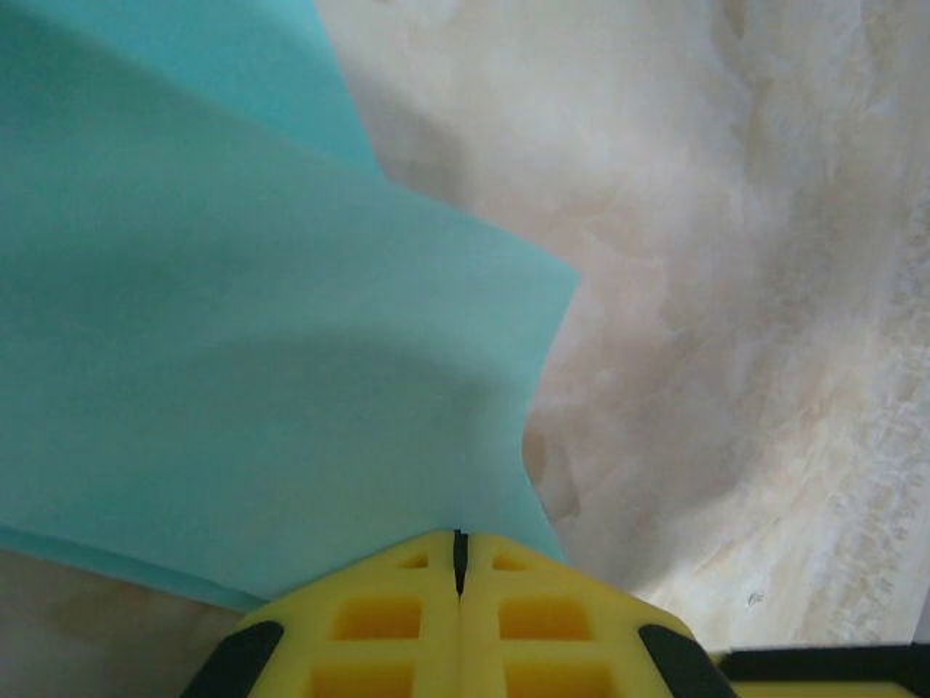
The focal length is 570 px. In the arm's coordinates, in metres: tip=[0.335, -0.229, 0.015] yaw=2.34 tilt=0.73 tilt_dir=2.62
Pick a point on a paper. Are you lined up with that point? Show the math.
Paper: at (272, 356)
Going straight down, the gripper lands at: (448, 554)
Gap right in the image ≈ -0.028 m
Gap up in the image ≈ 0.039 m
Image right, in the arm's axes = (cos(yaw), sin(yaw)) = (cos(2.34), sin(2.34)) = (-0.696, 0.718)
Image up, in the arm's axes = (-sin(yaw), cos(yaw)) = (-0.718, -0.696)
Move = gap right × image right + gap up × image up = -0.028 × (-0.696, 0.718) + 0.039 × (-0.718, -0.696) = (-0.009, -0.047) m
New position = tip + move = (0.335, -0.229) + (-0.009, -0.047) = (0.326, -0.276) m
Length of the move = √((-0.009)² + (-0.047)²) = 0.048 m
Lined up (within 0.02 m)? 0.048 ≥ 0.02, so no
